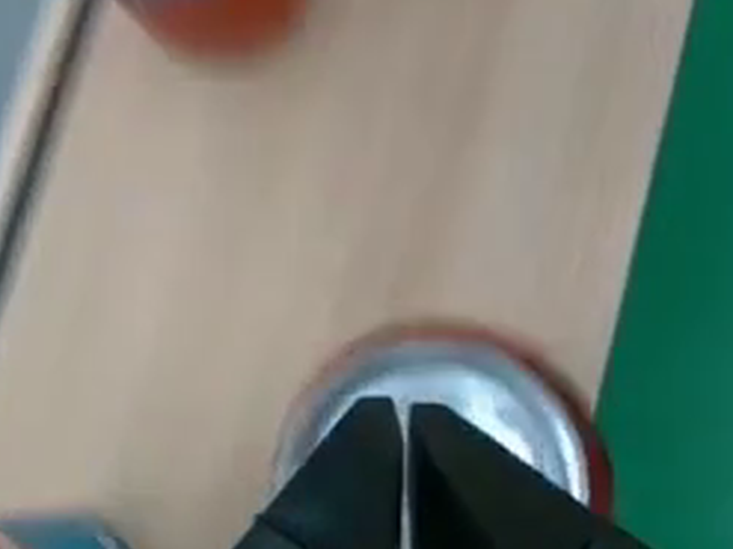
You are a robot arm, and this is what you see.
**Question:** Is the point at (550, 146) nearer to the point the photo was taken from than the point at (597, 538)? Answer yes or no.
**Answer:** No

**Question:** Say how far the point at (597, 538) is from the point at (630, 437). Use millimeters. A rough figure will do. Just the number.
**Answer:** 266

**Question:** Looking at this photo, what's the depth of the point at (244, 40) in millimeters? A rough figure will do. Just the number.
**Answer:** 305

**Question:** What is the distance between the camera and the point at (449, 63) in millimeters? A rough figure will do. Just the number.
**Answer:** 313

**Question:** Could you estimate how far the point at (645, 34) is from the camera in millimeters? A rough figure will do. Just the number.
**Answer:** 306

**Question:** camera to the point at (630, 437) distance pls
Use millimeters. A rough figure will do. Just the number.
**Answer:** 326

